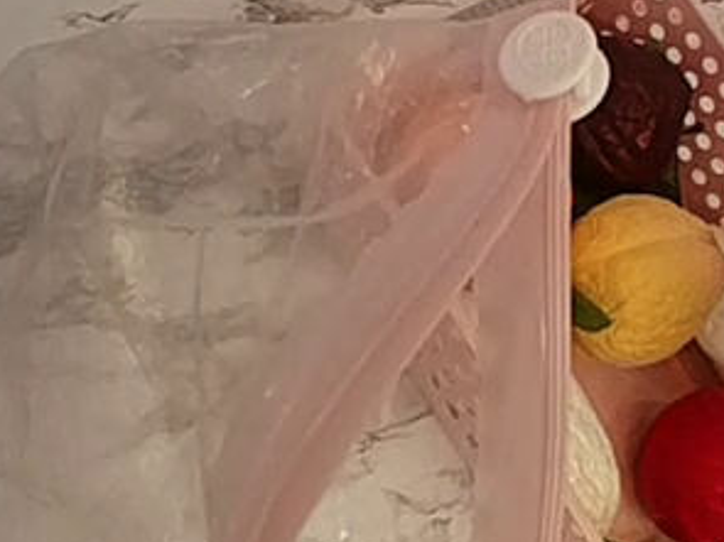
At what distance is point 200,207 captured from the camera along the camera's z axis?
352 mm

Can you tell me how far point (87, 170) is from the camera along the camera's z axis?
0.340 m

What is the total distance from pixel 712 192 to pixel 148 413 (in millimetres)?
304

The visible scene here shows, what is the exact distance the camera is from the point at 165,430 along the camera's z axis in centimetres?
32.5

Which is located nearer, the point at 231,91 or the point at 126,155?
the point at 126,155

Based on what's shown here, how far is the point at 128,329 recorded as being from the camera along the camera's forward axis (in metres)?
0.330

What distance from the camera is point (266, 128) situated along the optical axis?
37.0 cm

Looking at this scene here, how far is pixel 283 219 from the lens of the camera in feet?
1.186

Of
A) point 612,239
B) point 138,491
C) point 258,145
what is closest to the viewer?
point 138,491

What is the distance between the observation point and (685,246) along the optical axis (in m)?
0.337

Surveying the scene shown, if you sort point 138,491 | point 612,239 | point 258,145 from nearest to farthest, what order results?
point 138,491 < point 612,239 < point 258,145

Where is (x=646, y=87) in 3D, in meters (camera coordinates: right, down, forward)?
(0.133, -0.081, 0.363)

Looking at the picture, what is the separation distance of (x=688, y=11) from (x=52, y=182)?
31.0cm

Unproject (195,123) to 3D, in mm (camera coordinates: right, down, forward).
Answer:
(-74, -66, 361)

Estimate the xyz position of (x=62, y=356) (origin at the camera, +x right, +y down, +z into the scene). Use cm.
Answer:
(-11.9, 3.6, 31.8)

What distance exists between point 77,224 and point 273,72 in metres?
0.117

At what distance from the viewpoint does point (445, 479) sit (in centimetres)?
35.9

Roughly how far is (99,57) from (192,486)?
194 millimetres

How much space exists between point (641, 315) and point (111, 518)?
228mm

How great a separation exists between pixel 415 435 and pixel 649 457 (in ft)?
0.369

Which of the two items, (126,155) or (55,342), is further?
(126,155)

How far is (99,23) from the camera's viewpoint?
1.174 feet
